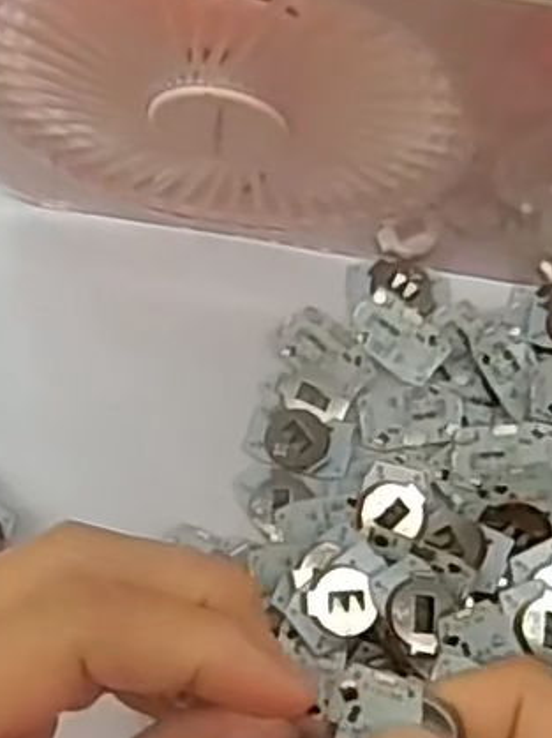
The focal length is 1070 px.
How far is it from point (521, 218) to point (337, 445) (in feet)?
0.293

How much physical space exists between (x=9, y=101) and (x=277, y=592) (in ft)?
0.476

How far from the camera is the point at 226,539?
30.3 cm

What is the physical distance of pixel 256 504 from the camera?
305 mm

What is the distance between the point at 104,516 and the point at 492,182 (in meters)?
0.153

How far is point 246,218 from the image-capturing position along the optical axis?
0.321 meters

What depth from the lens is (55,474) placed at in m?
0.305

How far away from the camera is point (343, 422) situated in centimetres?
31.3

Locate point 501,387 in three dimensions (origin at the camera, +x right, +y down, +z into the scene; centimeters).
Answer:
(6.4, 0.6, 31.0)

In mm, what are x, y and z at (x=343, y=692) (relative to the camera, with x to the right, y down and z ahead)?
(13, 64, 210)

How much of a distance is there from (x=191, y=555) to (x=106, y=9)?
130 millimetres

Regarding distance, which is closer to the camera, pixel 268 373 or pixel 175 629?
pixel 175 629

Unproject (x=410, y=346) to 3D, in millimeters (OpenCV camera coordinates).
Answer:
(39, -6, 316)

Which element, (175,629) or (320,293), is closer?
(175,629)

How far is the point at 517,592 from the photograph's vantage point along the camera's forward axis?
0.280m

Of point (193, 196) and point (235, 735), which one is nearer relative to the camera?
point (235, 735)

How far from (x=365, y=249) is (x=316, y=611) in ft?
0.374

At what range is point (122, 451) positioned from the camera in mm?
311

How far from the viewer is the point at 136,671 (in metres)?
0.181

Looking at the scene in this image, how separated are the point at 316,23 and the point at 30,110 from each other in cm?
7.7

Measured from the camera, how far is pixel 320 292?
0.327 m
